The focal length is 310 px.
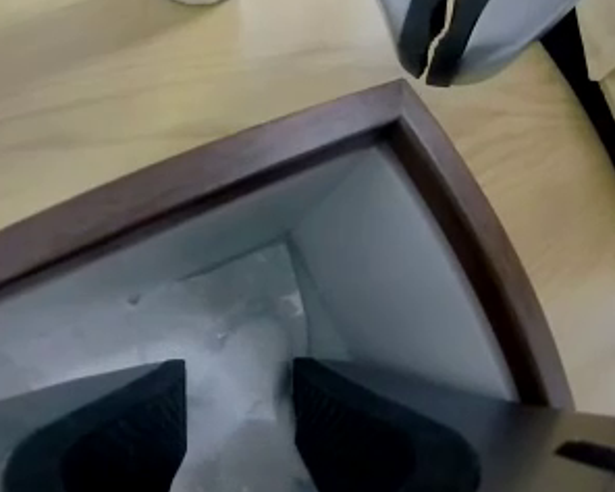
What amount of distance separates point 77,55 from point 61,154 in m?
0.07

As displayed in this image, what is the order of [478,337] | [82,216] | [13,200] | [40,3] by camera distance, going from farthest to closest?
[40,3] > [13,200] > [478,337] > [82,216]

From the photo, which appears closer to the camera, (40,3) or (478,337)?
(478,337)

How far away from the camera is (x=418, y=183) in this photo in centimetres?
6.2

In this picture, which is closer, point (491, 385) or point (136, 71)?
point (491, 385)

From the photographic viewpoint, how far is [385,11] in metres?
0.07

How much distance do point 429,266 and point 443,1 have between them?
0.202 feet

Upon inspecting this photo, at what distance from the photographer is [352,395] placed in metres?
0.08

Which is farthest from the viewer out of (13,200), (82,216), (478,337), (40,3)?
(40,3)

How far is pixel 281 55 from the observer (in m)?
0.17

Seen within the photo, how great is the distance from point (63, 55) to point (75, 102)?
0.04 meters

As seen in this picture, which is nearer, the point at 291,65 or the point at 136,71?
the point at 136,71

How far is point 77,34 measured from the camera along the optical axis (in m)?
0.14

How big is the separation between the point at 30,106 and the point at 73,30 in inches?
2.55

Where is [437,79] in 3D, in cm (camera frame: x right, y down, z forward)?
(3.4, -4.0, 7.2)

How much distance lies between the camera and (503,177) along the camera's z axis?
0.21 metres

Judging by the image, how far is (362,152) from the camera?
6.5 centimetres

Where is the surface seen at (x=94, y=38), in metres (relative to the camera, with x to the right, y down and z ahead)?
(-0.126, -0.129, 0.138)

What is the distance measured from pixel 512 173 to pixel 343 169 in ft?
0.67

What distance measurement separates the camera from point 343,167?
0.07m

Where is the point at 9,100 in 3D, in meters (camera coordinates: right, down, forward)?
(-0.164, -0.081, 0.114)

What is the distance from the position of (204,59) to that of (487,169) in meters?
0.20

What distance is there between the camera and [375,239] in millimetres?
78
